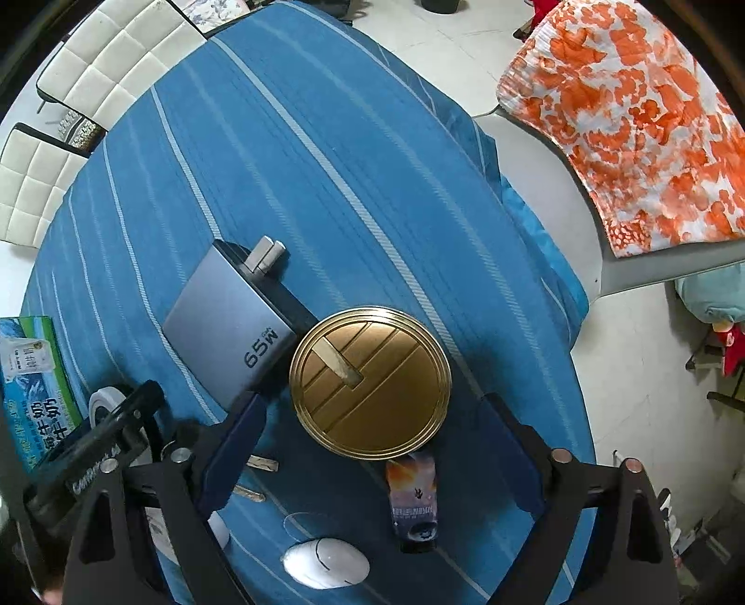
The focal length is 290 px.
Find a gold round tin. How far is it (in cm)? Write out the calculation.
Location: (371, 381)
Edges: (294, 406), (447, 361)
Size in pixels = √((447 - 294)² + (406 - 361)²) = 159 px
True size ≈ 6.2 cm
Depth = focal length · true size / size in pixels = 290 · 6.2 / 159 = 11.3 cm
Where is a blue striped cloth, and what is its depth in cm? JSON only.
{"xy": [291, 131], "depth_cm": 12.7}
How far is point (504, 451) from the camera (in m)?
0.081
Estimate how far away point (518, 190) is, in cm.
38.9
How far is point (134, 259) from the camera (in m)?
0.143
